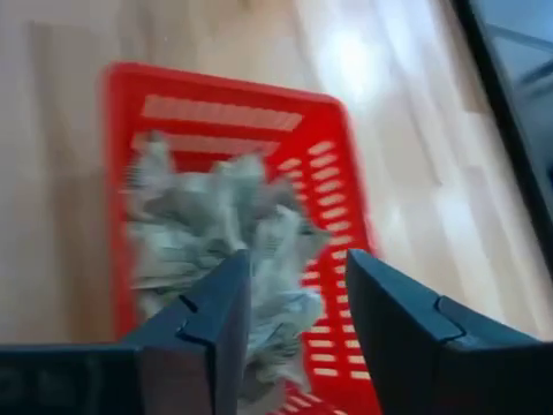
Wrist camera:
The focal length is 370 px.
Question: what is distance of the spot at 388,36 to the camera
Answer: 0.331 m.

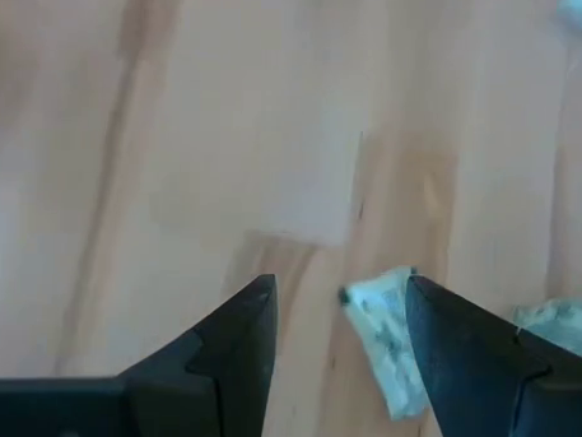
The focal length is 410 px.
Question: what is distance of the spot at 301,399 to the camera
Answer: 0.157 m.

